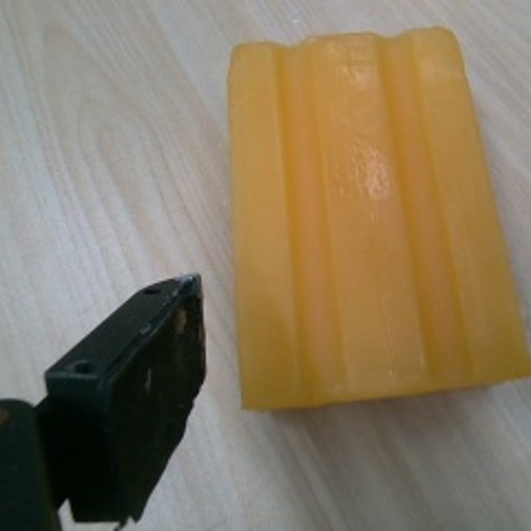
**Question:** Not the length, the width: how wide is the ridged orange block @ column 377, row 313? No need to be exact.
**Answer:** Roughly 7 centimeters

